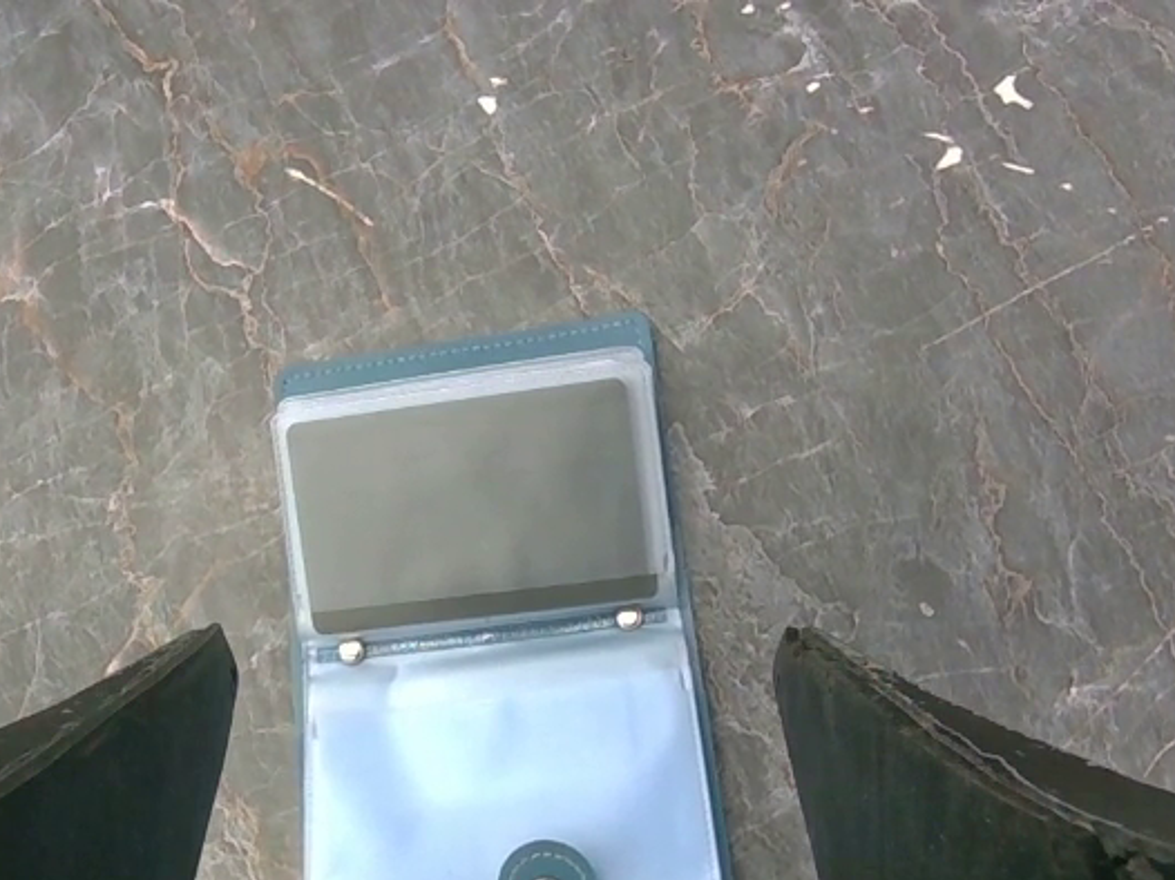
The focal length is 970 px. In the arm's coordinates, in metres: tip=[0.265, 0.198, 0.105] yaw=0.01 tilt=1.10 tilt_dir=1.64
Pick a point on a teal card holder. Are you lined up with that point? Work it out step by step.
Teal card holder: at (499, 693)
Going straight down, the gripper lands at: (545, 682)
Offset right in the picture ≈ -0.011 m
Offset up in the picture ≈ -0.003 m
Picture right, in the arm's axes = (cos(yaw), sin(yaw)) = (cos(0.01), sin(0.01)) = (1.000, 0.010)
Picture up, in the arm's axes = (-sin(yaw), cos(yaw)) = (-0.010, 1.000)
Move = offset right × picture right + offset up × picture up = -0.011 × (1.000, 0.010) + (-0.003) × (-0.010, 1.000) = (-0.011, -0.003) m
Target = tip + move = (0.265, 0.198) + (-0.011, -0.003) = (0.254, 0.195) m
Distance to move = √((-0.011)² + (-0.003)²) = 0.011 m
Lined up (within 0.02 m)? 0.011 < 0.02, so yes
